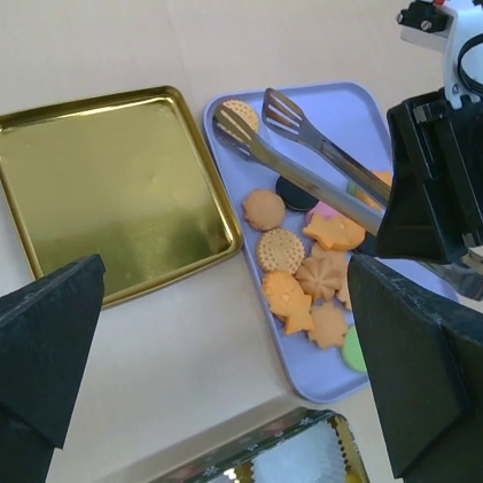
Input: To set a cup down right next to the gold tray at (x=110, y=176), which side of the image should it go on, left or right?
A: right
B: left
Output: B
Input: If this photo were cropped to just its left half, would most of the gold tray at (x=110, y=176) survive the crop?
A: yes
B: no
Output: A
